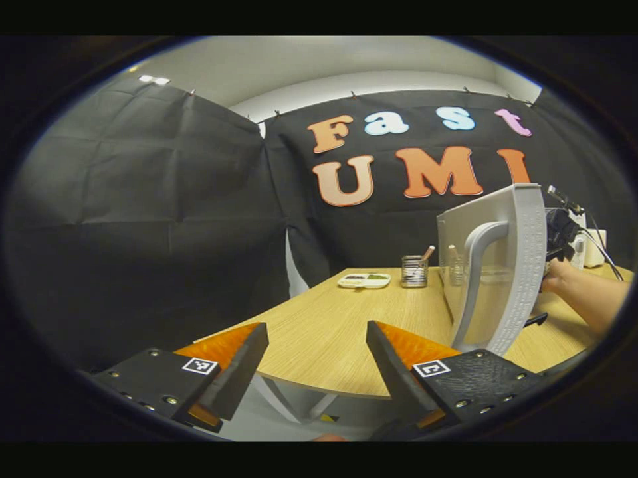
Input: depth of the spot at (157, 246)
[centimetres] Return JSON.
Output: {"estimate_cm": 61.2}
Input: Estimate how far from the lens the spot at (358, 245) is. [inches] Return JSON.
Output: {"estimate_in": 42.9}
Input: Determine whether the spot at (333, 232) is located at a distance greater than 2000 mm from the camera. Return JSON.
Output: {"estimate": false}
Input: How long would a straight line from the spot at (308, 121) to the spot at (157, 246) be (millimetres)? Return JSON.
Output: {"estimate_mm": 1176}
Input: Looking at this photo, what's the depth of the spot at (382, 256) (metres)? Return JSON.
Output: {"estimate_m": 1.043}
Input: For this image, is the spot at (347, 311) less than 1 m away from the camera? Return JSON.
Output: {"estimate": true}
